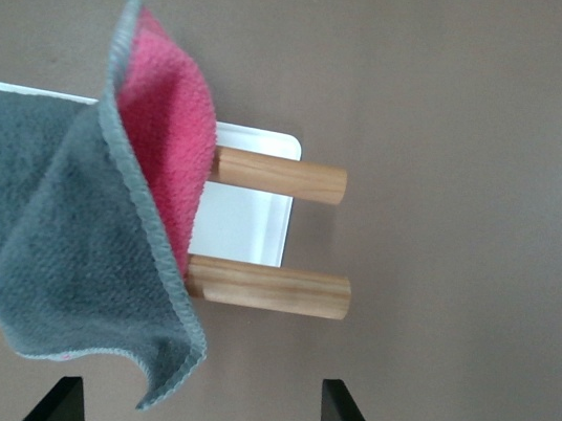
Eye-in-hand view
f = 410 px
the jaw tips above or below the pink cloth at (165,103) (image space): below
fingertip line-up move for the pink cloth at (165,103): left 1cm / up 11cm
